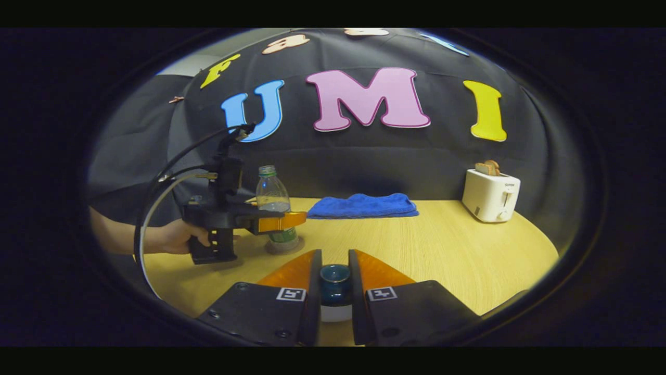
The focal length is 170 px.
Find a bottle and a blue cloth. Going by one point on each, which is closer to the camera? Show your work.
Bottle: at (271, 191), depth ≈ 31.6 cm
Blue cloth: at (361, 206), depth ≈ 55.7 cm
Comparison: 31.6 < 55.7
Closer to the camera: bottle
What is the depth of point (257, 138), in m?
0.599
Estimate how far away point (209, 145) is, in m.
0.664
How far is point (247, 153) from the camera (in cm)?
65.3
